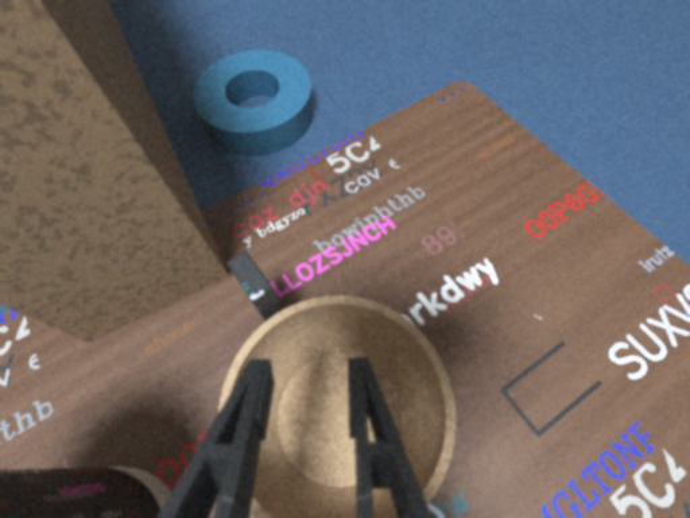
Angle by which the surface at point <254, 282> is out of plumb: 89 degrees
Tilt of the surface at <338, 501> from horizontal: 59 degrees
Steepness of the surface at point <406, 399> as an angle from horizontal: 55 degrees
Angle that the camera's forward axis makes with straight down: 27 degrees
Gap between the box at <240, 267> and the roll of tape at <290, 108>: 9.1 cm
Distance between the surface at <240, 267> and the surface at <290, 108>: 11.9 cm
